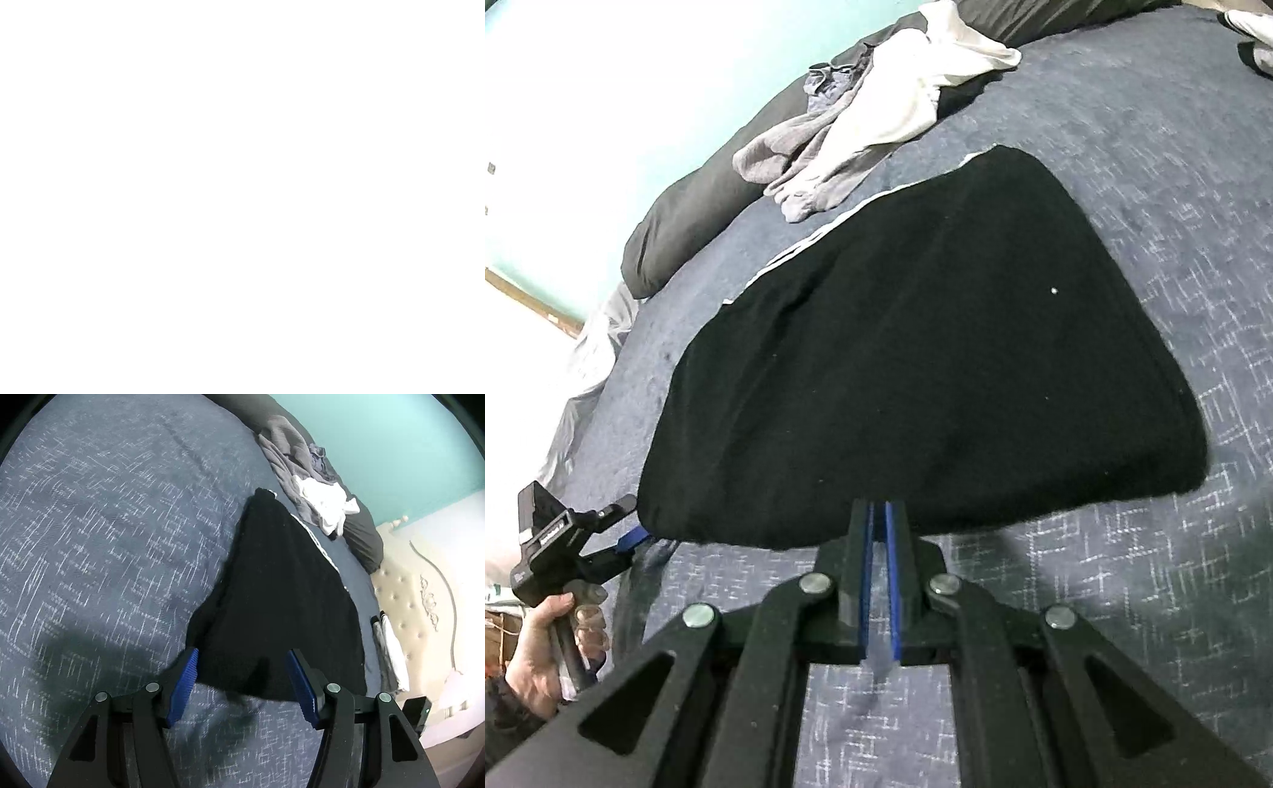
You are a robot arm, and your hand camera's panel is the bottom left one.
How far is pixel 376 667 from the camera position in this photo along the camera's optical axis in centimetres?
60.0

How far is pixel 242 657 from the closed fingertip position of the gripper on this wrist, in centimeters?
1.4

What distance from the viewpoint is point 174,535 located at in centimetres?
13.1

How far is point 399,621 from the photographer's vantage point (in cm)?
84.4

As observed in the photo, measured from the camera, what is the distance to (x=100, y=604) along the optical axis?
8.3 centimetres

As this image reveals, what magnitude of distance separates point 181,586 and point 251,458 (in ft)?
1.30

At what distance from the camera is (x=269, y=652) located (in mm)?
161

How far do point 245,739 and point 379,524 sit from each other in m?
1.68

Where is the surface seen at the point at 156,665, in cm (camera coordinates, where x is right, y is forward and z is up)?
(-5.2, 9.9, -4.0)

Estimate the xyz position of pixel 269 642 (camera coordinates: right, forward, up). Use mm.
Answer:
(23, 165, -38)

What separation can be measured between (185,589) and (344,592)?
0.41 meters

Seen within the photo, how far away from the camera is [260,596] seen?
0.570 feet

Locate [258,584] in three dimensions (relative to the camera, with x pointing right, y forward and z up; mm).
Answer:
(13, 177, 15)

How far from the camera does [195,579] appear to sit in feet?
0.45

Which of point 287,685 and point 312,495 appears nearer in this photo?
point 287,685

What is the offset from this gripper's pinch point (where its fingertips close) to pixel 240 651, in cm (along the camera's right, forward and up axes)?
(-0.2, 1.0, -0.5)

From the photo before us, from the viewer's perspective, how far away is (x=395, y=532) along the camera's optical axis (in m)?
1.05

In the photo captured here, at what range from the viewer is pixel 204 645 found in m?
0.12

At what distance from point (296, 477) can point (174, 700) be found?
1.796 feet

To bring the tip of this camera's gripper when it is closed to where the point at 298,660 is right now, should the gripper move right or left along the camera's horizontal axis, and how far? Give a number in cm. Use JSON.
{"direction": "right", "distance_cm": 3.2}

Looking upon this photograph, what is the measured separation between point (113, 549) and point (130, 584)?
1.04 inches

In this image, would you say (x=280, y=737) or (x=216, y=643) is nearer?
(x=216, y=643)

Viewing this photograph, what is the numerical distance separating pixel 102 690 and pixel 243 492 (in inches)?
10.95

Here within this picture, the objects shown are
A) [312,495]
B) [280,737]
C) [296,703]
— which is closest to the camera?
[280,737]

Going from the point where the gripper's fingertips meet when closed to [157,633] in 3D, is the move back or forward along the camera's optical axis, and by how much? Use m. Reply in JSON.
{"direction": "back", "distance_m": 0.025}

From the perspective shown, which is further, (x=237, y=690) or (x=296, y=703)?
(x=296, y=703)

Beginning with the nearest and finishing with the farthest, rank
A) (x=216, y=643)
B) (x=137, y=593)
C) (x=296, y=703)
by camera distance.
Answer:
(x=137, y=593) < (x=216, y=643) < (x=296, y=703)
